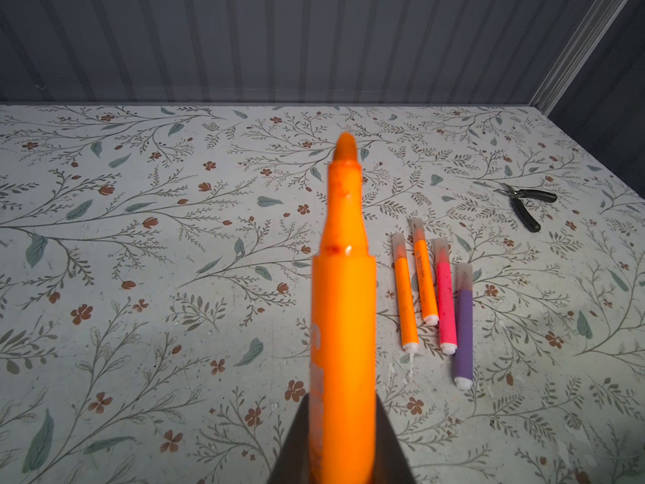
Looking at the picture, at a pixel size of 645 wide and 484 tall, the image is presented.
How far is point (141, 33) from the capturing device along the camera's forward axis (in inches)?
17.23

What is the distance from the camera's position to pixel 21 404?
0.221 m

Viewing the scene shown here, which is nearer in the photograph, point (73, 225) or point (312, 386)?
point (312, 386)

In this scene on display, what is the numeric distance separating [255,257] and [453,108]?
517 millimetres

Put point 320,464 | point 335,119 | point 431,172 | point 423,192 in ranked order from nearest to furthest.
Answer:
point 320,464, point 423,192, point 431,172, point 335,119

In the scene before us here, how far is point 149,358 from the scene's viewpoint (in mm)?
247

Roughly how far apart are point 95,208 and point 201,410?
9.69 inches

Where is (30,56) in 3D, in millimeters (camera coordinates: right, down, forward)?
(-409, -244, 431)

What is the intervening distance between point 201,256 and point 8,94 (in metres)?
0.429

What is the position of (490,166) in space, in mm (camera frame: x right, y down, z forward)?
(290, -121, 476)

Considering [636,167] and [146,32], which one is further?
[636,167]

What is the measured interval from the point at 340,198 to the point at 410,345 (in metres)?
0.237

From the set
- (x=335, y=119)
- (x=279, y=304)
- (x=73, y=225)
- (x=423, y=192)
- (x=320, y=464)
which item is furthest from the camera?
(x=335, y=119)

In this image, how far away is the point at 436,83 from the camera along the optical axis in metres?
0.597

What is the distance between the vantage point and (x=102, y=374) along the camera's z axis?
237mm

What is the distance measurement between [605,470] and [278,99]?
2.061 ft

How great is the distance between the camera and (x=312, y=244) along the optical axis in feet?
1.103

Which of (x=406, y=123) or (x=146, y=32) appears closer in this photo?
(x=146, y=32)

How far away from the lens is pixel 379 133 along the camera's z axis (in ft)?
1.626

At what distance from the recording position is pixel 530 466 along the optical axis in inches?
8.83

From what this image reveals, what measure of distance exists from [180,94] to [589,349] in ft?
2.195

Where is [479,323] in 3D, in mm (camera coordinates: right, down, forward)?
(169, 81, 298)

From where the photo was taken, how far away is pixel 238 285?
295 mm
